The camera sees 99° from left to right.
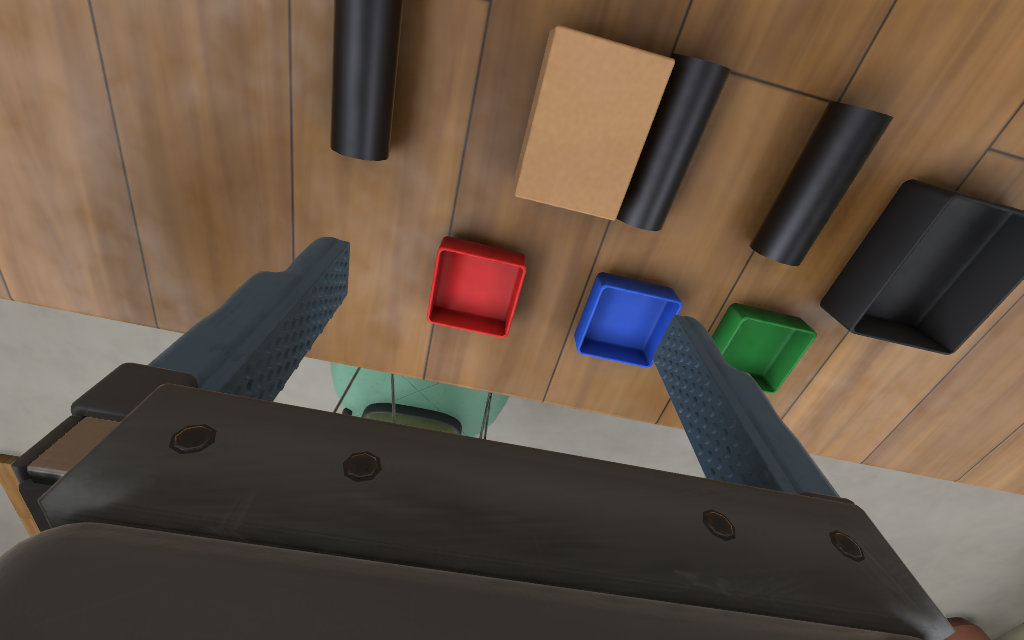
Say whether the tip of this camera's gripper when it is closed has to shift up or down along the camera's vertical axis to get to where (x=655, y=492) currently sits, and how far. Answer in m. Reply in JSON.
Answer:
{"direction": "down", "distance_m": 0.031}

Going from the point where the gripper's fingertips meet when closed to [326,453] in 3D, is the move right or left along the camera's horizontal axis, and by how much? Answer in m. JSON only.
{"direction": "left", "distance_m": 0.024}

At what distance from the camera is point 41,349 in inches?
56.76

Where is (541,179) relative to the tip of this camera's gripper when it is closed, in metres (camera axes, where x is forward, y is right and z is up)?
(0.168, 0.021, 0.097)

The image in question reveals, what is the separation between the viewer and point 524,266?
1.281ft

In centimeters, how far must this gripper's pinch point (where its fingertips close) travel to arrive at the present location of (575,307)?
30.0

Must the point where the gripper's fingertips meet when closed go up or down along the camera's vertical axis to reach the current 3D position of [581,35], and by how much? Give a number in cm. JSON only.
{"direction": "up", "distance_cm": 17.2}

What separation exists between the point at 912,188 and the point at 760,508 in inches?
17.43

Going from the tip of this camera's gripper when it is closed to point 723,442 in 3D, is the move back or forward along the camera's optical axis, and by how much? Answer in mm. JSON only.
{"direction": "back", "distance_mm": 39}

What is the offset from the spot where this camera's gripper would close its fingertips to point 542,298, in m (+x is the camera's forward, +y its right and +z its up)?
(0.288, 0.030, 0.016)

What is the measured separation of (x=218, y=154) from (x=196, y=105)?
3.8 cm

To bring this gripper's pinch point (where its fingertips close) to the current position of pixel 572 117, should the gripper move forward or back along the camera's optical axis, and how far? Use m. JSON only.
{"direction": "forward", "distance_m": 0.147}

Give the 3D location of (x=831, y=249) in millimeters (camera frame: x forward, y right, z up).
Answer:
(410, 298, 66)

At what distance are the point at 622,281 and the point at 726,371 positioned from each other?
0.29 m

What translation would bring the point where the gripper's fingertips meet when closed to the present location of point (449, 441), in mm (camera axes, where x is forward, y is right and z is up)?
(-88, -9, -23)

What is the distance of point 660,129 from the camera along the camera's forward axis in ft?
1.06

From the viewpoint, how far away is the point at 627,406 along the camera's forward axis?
51.3 centimetres

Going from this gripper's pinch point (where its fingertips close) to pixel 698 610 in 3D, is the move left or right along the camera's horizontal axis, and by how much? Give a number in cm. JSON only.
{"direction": "right", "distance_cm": 2.2}

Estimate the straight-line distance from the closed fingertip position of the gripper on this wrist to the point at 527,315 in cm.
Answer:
29.8

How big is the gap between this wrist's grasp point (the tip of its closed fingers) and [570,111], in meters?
0.20
